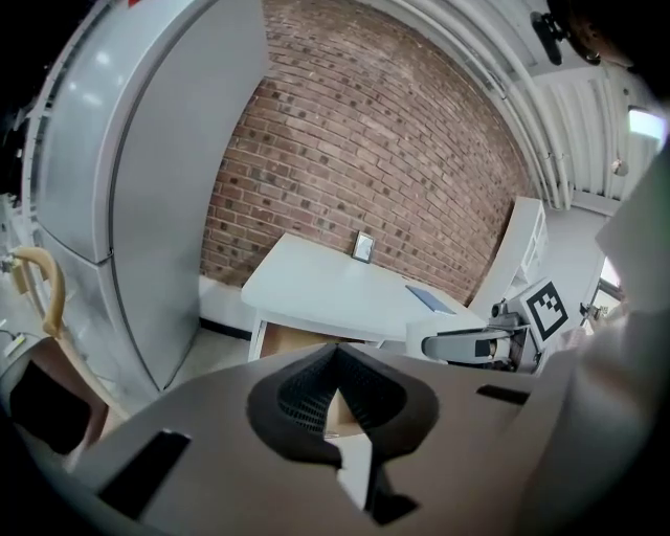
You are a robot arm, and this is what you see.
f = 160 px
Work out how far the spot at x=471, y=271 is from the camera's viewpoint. approx. 1173 mm
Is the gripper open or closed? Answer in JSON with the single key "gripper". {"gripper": "open"}
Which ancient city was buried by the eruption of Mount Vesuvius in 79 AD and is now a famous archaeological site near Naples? The city was Pompeii.
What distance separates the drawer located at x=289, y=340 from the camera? approx. 443 mm
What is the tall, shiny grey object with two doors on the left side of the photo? It looks like a refrigerator.
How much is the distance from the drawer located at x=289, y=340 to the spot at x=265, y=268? approx. 241 mm
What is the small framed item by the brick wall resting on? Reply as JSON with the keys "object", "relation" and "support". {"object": "small framed item", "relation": "on", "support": "white tabletop"}
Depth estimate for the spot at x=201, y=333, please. approx. 747 mm
